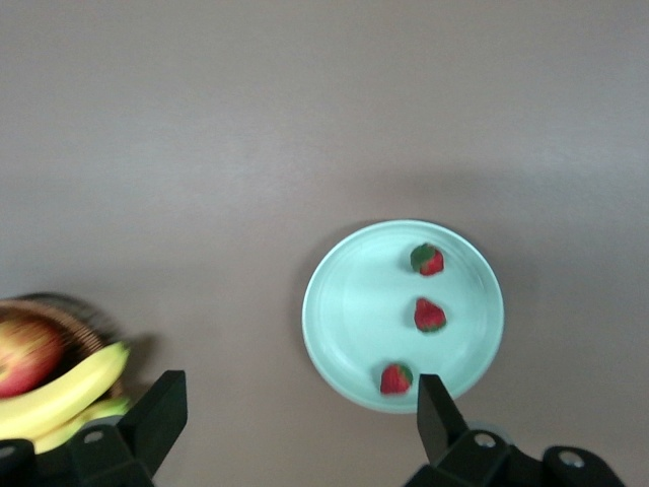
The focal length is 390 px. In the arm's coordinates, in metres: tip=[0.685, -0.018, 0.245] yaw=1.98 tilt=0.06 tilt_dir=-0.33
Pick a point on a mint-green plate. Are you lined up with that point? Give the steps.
Mint-green plate: pixel (363, 289)
Going straight down, the gripper lands at: (327, 278)
Offset right in the picture ≈ 0.037 m
Offset up in the picture ≈ -0.014 m
Picture right, in the arm's axes = (cos(yaw), sin(yaw)) = (cos(1.98), sin(1.98)) = (-0.398, 0.917)
Picture up, in the arm's axes = (-sin(yaw), cos(yaw)) = (-0.917, -0.398)
Move = offset right × picture right + offset up × picture up = 0.037 × (-0.398, 0.917) + (-0.014) × (-0.917, -0.398) = (-0.002, 0.040) m
Goal = tip + move = (0.685, -0.018) + (-0.002, 0.040) = (0.683, 0.022) m
Distance to move = √((-0.002)² + 0.040²) = 0.040 m
Lined up (within 0.02 m)? 0.040 ≥ 0.02, so no
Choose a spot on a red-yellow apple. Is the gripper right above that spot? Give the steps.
Red-yellow apple: pixel (30, 342)
Going straight down, the gripper lands at: (327, 278)
Offset right in the picture ≈ -0.286 m
Offset up in the picture ≈ -0.051 m
Picture right, in the arm's axes = (cos(yaw), sin(yaw)) = (cos(1.98), sin(1.98)) = (-0.398, 0.917)
Picture up, in the arm's axes = (-sin(yaw), cos(yaw)) = (-0.917, -0.398)
Move = offset right × picture right + offset up × picture up = -0.286 × (-0.398, 0.917) + (-0.051) × (-0.917, -0.398) = (0.161, -0.242) m
Goal = tip + move = (0.685, -0.018) + (0.161, -0.242) = (0.846, -0.260) m
Distance to move = √(0.161² + (-0.242)²) = 0.291 m
Lined up (within 0.02 m)? 0.291 ≥ 0.02, so no
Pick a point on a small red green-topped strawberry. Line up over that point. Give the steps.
Small red green-topped strawberry: pixel (427, 259)
Going straight down, the gripper lands at: (327, 278)
Offset right in the picture ≈ 0.096 m
Offset up in the picture ≈ 0.023 m
Picture right, in the arm's axes = (cos(yaw), sin(yaw)) = (cos(1.98), sin(1.98)) = (-0.398, 0.917)
Picture up, in the arm's axes = (-sin(yaw), cos(yaw)) = (-0.917, -0.398)
Move = offset right × picture right + offset up × picture up = 0.096 × (-0.398, 0.917) + 0.023 × (-0.917, -0.398) = (-0.059, 0.079) m
Goal = tip + move = (0.685, -0.018) + (-0.059, 0.079) = (0.626, 0.061) m
Distance to move = √((-0.059)² + 0.079²) = 0.099 m
Already lined up (within 0.02 m)? 0.099 ≥ 0.02, so no
